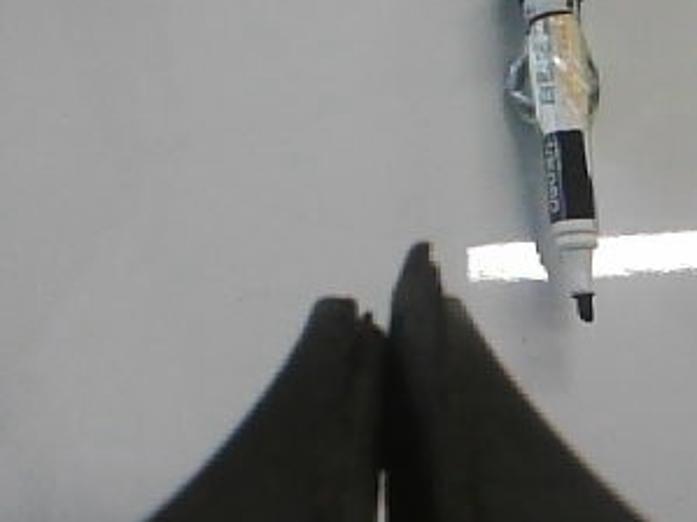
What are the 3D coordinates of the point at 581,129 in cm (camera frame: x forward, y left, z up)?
(35.3, -7.3, 4.1)

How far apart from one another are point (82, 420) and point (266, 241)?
8.0 cm

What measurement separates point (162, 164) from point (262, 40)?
5.4 centimetres

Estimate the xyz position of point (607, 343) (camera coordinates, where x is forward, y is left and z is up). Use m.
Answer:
(0.372, -0.083, -0.026)

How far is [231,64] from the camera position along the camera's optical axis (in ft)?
1.260

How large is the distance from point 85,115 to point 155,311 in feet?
0.229

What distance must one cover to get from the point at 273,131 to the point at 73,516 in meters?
0.136

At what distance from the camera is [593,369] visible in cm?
37.1

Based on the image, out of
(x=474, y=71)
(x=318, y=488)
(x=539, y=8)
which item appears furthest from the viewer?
(x=474, y=71)

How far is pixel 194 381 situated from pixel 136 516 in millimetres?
44

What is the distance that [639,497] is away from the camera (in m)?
0.368

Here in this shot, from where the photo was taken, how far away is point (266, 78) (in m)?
0.383

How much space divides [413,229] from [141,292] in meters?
0.091

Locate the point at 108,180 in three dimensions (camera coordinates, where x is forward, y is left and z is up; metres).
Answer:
(0.382, 0.080, 0.027)

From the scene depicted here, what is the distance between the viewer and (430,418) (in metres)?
0.098

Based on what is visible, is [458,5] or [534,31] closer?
[534,31]

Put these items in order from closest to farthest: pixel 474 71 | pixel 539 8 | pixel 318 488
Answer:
pixel 318 488 → pixel 539 8 → pixel 474 71

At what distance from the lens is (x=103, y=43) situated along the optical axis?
0.386m

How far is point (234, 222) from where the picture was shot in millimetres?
380

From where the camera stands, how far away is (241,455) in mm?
91

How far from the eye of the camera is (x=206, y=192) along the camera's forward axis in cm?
38.1

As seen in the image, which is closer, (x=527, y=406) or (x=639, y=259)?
(x=527, y=406)

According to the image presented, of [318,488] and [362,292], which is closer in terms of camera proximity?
[318,488]
